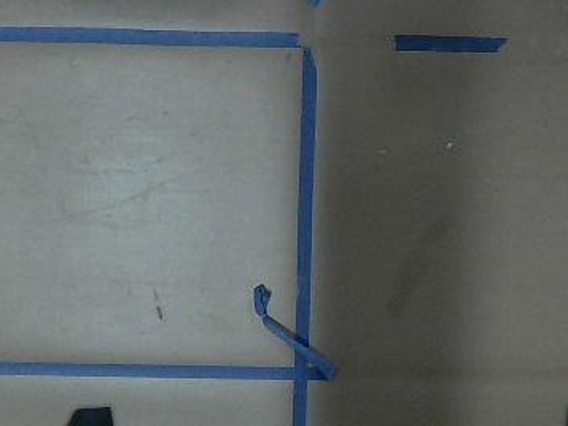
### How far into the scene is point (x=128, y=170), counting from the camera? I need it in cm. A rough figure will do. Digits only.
50

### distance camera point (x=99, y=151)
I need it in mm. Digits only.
499

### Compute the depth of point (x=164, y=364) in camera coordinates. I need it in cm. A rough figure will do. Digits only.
54

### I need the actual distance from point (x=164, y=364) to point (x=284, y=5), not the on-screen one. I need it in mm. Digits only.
269

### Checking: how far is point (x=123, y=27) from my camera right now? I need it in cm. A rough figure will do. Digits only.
48

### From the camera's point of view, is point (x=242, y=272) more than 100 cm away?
Nope

